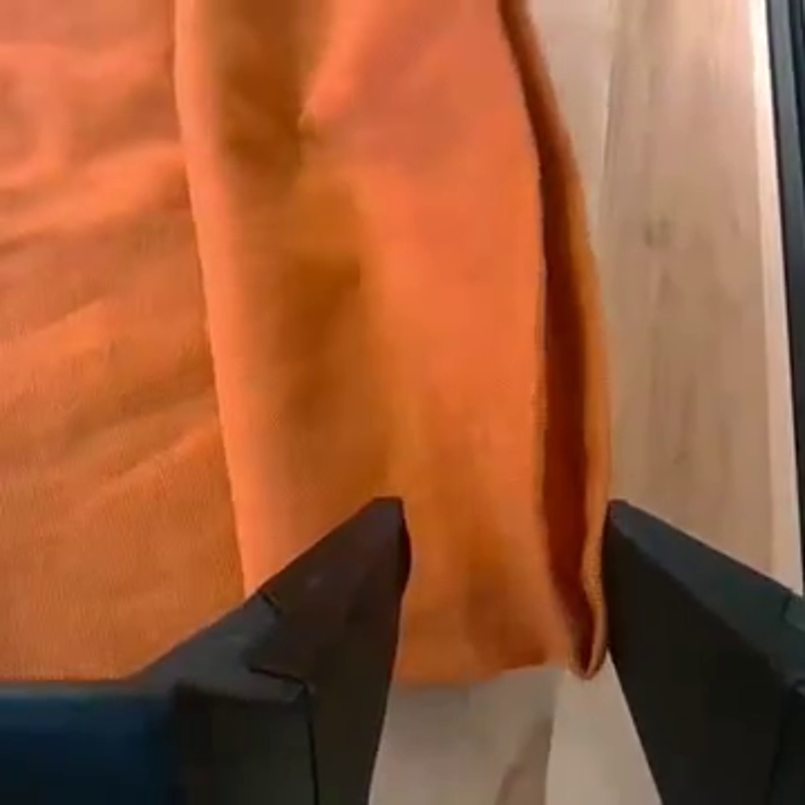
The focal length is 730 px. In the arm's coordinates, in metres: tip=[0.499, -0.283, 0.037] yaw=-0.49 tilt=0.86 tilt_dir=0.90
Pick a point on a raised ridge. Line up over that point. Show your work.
Raised ridge: at (468, 448)
Going straight down, the gripper lands at: (455, 580)
Error right in the picture: about 0.001 m
Error up in the picture: about 0.023 m
Picture right, in the arm's axes = (cos(yaw), sin(yaw)) = (cos(-0.49), sin(-0.49)) = (0.882, -0.471)
Picture up, in the arm's axes = (-sin(yaw), cos(yaw)) = (0.471, 0.882)
Move = error right * picture right + error up * picture up = 0.001 * (0.882, -0.471) + 0.023 * (0.471, 0.882) = (0.012, 0.020) m
Target = tip + move = (0.499, -0.283) + (0.012, 0.020) = (0.511, -0.263) m
Length of the move = sqrt(0.012^2 + 0.020^2) = 0.023 m
Lined up before moving (within 0.02 m)? 0.023 >= 0.02, so no
